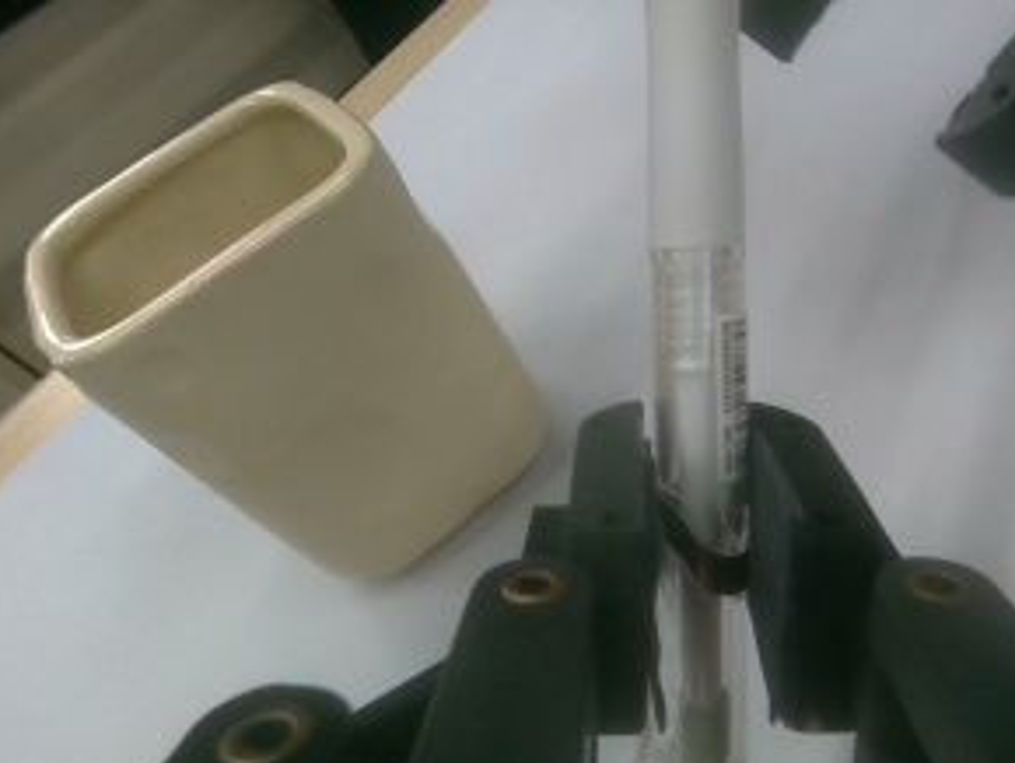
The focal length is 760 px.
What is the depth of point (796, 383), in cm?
22.5
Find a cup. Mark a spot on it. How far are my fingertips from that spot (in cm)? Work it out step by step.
Where the fingertips would meet: pixel (684, 471), depth ≈ 11.4 cm
Cup: pixel (260, 316), depth ≈ 15.5 cm
Forward = object depth - fingertip depth = 15.5 - 11.4 = 4.1 cm
Right of the fingertips ≈ -8.3 cm
Down from the fingertips ≈ -2.9 cm
Total distance = √(forward² + right² + down²) = √(4.1² + (-8.3)² + (-2.9)²) = 9.7 cm
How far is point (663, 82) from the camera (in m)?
0.099
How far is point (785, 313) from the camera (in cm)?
24.3
